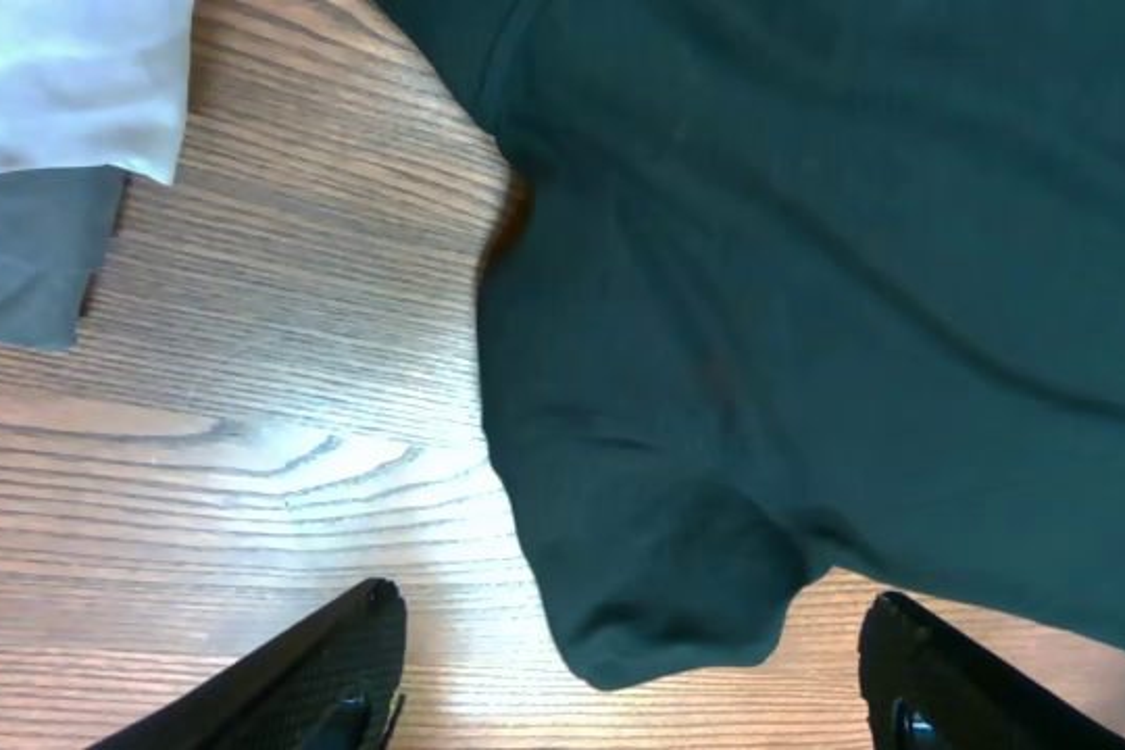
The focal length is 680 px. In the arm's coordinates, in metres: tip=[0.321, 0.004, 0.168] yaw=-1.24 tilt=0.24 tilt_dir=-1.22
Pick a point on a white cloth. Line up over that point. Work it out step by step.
White cloth: at (78, 61)
Spot straight below the gripper: (521, 262)
Gap right in the picture ≈ -0.103 m
Gap up in the picture ≈ 0.069 m
Picture right, in the arm's axes = (cos(yaw), sin(yaw)) = (cos(-1.24), sin(-1.24)) = (0.325, -0.946)
Picture up, in the arm's axes = (-sin(yaw), cos(yaw)) = (0.946, 0.325)
Move = gap right × picture right + gap up × picture up = -0.103 × (0.325, -0.946) + 0.069 × (0.946, 0.325) = (0.032, 0.120) m
New position = tip + move = (0.321, 0.004) + (0.032, 0.120) = (0.353, 0.124) m
Distance to move = √(0.032² + 0.120²) = 0.124 m
Lined up to begin with (within 0.02 m)? 0.124 ≥ 0.02, so no
